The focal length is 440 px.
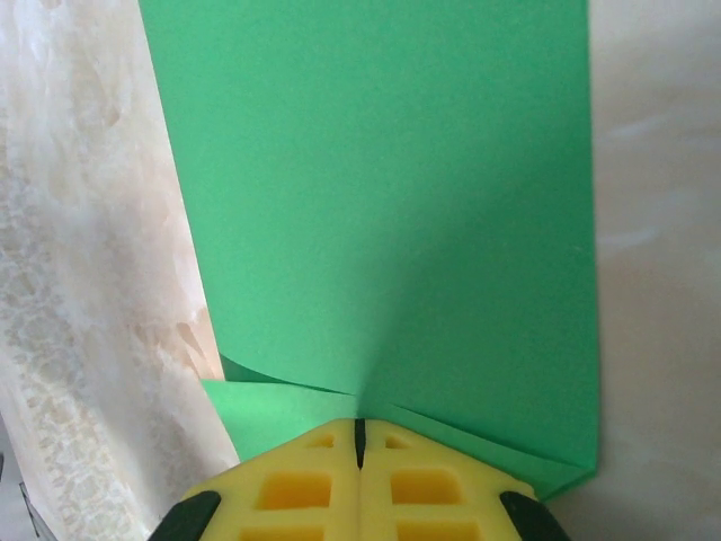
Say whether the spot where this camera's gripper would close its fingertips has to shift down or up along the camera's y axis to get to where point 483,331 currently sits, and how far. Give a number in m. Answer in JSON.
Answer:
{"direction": "up", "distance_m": 0.026}

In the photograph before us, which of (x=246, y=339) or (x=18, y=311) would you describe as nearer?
(x=246, y=339)

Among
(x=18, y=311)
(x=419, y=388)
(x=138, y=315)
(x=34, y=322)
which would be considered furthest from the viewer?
(x=18, y=311)

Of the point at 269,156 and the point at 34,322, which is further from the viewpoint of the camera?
the point at 34,322

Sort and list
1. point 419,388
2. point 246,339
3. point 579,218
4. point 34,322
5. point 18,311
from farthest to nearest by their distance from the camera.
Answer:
point 18,311 > point 34,322 > point 246,339 > point 419,388 > point 579,218

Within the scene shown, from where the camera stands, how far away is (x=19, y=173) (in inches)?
8.43

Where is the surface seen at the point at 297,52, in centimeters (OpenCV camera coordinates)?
(-1.1, -4.0, 8.0)

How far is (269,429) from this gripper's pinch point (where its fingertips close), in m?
0.04

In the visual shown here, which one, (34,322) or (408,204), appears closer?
(408,204)

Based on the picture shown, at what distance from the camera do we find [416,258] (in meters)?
0.07

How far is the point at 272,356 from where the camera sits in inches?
4.37

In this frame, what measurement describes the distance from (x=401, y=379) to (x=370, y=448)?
0.046 feet

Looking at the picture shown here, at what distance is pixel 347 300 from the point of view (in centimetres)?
8.8

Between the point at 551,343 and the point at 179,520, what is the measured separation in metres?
0.06

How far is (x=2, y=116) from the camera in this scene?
0.21 meters

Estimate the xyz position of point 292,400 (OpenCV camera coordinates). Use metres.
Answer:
(-0.017, 0.031, 0.110)

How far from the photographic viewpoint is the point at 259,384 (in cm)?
11.7

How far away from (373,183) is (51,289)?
0.741 ft

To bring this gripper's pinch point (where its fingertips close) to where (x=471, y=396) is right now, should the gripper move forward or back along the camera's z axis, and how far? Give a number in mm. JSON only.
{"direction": "back", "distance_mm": 19}

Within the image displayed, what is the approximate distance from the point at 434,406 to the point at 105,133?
13.2cm

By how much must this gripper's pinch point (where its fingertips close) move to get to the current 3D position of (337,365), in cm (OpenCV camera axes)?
(-0.6, -1.6, 0.2)

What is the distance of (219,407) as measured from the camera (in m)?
0.14

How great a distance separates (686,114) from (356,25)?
0.159 feet

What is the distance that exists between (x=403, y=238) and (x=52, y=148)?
0.560 ft

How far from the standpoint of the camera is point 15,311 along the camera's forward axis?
305 millimetres

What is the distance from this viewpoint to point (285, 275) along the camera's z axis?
9.9 cm

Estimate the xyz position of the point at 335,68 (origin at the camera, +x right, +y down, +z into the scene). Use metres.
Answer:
(-0.004, -0.035, 0.075)
